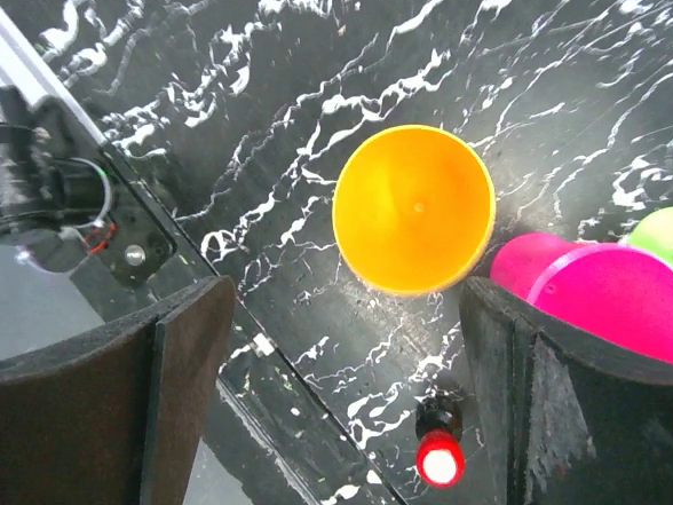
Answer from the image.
distance from fingertips to the small red-rimmed cap near [441, 459]: 235 millimeters
side offset from the jaws to the yellow bowl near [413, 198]: 42 millimeters right
the yellow bowl forward offset from the jaw tips along the tool axis: 129 millimeters
